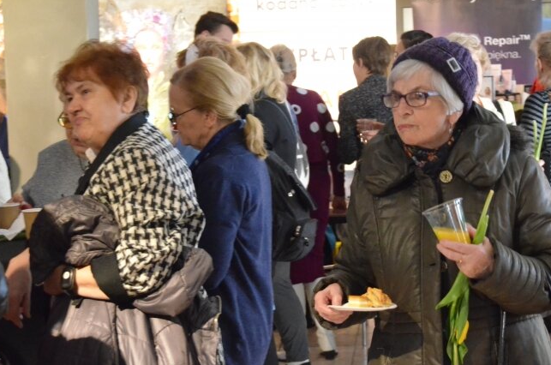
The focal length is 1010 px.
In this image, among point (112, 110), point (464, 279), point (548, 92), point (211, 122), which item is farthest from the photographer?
point (548, 92)

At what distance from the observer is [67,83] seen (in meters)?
3.00

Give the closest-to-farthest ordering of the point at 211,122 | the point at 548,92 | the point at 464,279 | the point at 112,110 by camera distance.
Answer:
the point at 464,279 < the point at 112,110 < the point at 211,122 < the point at 548,92

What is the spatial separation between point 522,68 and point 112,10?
368cm

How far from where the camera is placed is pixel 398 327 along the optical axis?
2.60 m

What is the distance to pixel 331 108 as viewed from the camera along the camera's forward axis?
27.4ft

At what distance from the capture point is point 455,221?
2288 mm

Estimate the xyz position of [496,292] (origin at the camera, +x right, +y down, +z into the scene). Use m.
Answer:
(0.53, 0.26, 2.38)

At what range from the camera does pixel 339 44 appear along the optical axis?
325 inches

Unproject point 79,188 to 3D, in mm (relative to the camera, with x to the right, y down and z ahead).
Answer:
(-553, 18, 2850)

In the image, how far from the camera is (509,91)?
8.62 metres

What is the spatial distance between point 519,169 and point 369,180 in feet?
1.27

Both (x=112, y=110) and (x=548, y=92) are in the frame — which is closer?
(x=112, y=110)

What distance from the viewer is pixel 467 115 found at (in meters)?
2.67

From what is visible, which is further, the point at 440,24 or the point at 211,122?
the point at 440,24

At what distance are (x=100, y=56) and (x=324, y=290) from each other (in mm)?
992

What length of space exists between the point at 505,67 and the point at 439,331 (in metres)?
6.66

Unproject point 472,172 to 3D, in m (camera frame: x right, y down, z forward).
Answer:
(0.49, -0.02, 2.48)

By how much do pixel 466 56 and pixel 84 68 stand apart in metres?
1.13

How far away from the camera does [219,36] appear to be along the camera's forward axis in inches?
238

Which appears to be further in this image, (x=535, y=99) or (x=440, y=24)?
(x=440, y=24)

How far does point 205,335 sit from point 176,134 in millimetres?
1899

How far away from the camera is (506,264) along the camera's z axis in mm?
2349
